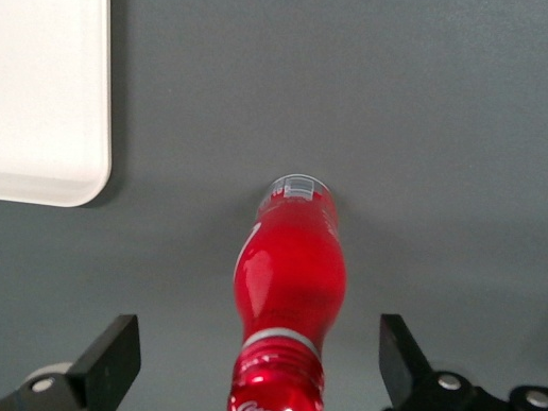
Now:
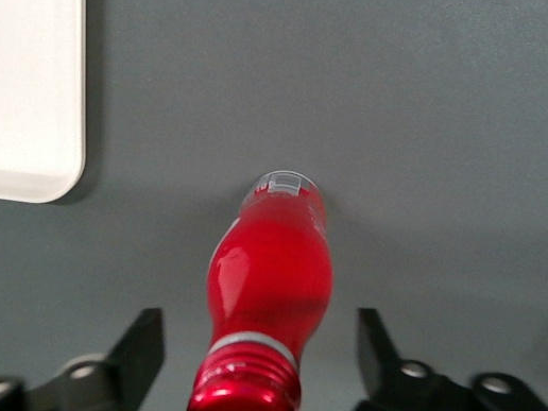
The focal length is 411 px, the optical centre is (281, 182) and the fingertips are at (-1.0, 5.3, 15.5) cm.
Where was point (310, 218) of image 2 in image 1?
[324, 221]
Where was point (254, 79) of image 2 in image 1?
[268, 89]
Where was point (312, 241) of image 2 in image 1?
[328, 244]
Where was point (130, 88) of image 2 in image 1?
[151, 98]
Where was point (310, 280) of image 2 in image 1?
[327, 281]
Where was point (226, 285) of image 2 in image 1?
[253, 286]
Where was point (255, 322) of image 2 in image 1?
[283, 319]
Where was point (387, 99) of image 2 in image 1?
[393, 106]
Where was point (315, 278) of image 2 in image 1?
[332, 279]
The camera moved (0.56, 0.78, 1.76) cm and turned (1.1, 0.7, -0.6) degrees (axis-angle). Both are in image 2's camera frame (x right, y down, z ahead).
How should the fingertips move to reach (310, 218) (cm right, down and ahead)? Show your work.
Match in image 1: (324, 221)
Lens distortion: small, but the parallax is too slight for a reliable depth
Estimated depth ≈ 19.8 cm
Right of the camera = (x - centre x) × depth / focal length = (310 - 281) × 19.8 / 411 = 1.4 cm
Down from the camera = (y - centre y) × depth / focal length = (218 - 182) × 19.8 / 411 = 1.7 cm
From the fingertips = (right, down, depth) - fingertips = (1.4, 1.7, 19.8) - (-1.0, 5.3, 15.5) = (2.4, -3.6, 4.3) cm
If I closed now, would that point be between the fingertips? no
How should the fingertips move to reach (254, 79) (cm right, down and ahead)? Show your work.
Match in image 1: (268, 89)
Lens distortion: small
Corrected for the turn = (268, 89) rotated by (-1.1, -0.7, 0.6) degrees = (264, 97)
Shift in y = 97 - 79 = 18 px
Pixels from centre = 97 - 182 = -85 px
Depth = (focal length × move down - pixels from centre × move ahead) / shift = (411 × 0.78 - (-85) × 1.76) / 18 = (320.58 - (-149.6)) / 18 = 470.18 / 18 = 26.1 cm
Right of the camera = (x - centre x) × depth / focal length = (254 - 281) × 26.1 / 411 = -1.7 cm
Down from the camera = (y - centre y) × depth / focal length = (79 - 182) × 26.1 / 411 = -6.5 cm
From the fingertips = (right, down, depth) - fingertips = (-1.7, -6.5, 26.1) - (-1.0, 5.3, 15.5) = (-0.7, -11.8, 10.6) cm
If I closed now, would that point be between the fingertips? no
